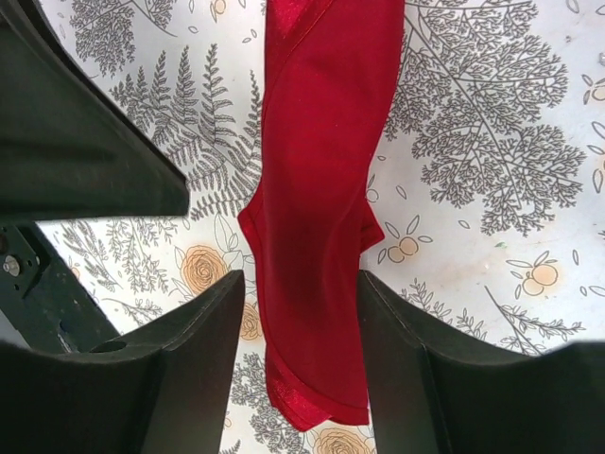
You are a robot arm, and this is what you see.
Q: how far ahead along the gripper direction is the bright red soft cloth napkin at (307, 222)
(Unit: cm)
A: 3.9
